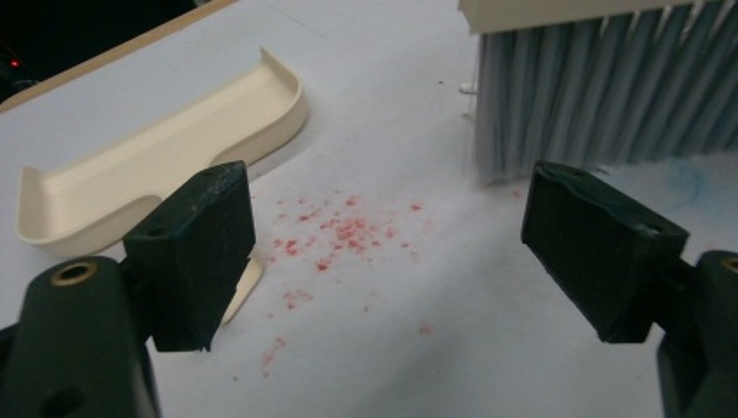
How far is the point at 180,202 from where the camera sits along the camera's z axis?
0.082 metres

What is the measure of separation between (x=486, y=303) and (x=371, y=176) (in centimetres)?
8.5

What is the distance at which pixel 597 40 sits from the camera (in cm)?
13.4

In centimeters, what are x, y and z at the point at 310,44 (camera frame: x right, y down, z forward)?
(-4.6, -12.9, 29.5)

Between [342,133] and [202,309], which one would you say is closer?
[202,309]

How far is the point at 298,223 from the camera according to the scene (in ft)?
0.607

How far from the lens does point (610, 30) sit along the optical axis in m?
0.131

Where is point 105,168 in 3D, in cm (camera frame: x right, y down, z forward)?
(-17.2, -2.7, 24.4)

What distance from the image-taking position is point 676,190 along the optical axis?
156mm

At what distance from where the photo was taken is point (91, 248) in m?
0.194

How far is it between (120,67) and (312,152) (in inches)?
9.90

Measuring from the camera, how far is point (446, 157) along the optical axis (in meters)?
0.193

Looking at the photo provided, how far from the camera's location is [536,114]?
0.152 meters

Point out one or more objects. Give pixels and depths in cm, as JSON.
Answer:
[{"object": "dustpan", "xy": [164, 157], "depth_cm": 23.9}]

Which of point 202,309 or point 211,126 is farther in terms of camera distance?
point 211,126

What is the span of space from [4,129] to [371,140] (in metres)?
0.318

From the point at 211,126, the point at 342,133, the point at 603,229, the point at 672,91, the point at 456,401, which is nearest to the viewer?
the point at 603,229

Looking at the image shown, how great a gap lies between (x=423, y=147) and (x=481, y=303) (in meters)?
0.090
